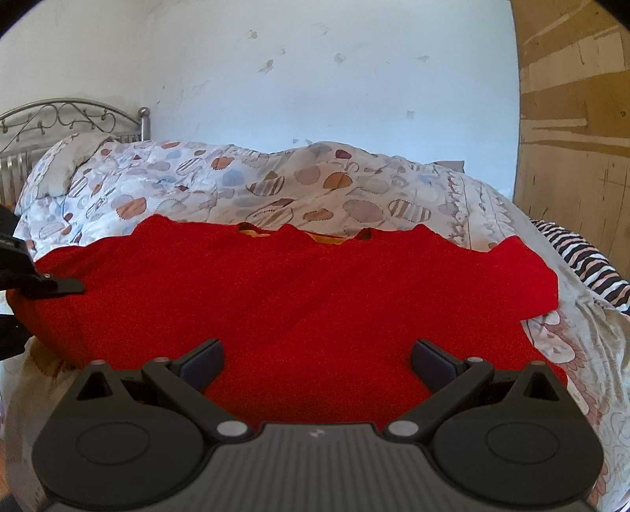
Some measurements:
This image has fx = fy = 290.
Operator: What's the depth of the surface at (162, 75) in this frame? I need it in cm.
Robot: 145.8 centimeters
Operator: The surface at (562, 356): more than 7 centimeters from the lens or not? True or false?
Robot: true
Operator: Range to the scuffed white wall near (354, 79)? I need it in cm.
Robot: 128.5 centimeters
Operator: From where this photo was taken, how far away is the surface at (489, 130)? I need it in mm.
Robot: 1211 millimeters
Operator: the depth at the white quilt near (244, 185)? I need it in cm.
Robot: 63.1 centimeters
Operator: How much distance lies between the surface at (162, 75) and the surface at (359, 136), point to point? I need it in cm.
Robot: 145.0 centimeters
